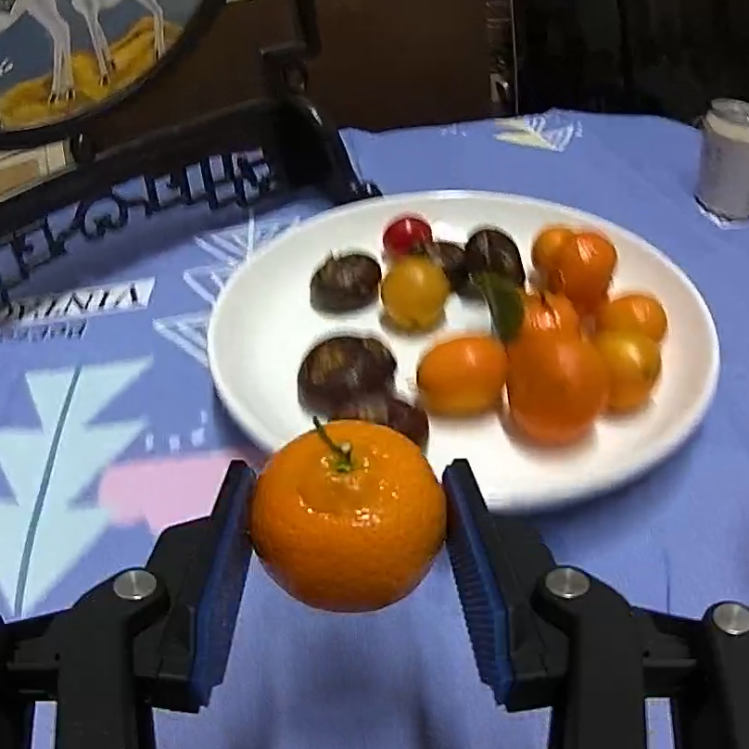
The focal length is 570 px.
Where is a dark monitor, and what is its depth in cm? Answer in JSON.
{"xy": [678, 43], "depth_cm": 94.1}
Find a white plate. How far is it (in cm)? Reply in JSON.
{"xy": [270, 321], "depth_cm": 30.8}
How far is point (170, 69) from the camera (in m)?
0.354
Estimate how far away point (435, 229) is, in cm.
37.2
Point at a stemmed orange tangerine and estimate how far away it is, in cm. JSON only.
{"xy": [349, 529], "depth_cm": 9.9}
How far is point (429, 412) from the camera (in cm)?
25.8
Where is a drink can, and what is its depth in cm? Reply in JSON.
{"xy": [735, 156], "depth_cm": 36.5}
